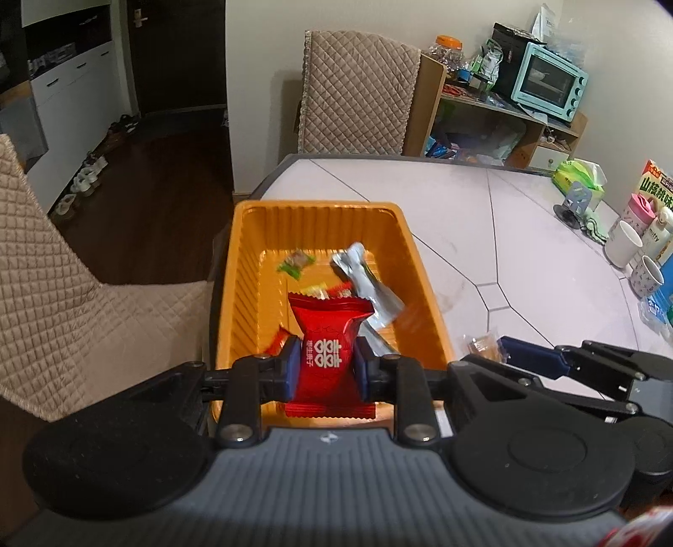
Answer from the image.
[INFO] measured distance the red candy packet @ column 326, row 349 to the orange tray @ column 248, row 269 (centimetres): 24.0
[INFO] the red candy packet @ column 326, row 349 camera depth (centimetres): 14.3
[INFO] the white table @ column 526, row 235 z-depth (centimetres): 52.7
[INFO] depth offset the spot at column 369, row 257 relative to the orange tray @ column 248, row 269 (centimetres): 7.6
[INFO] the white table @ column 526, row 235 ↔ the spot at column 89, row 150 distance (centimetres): 268.8
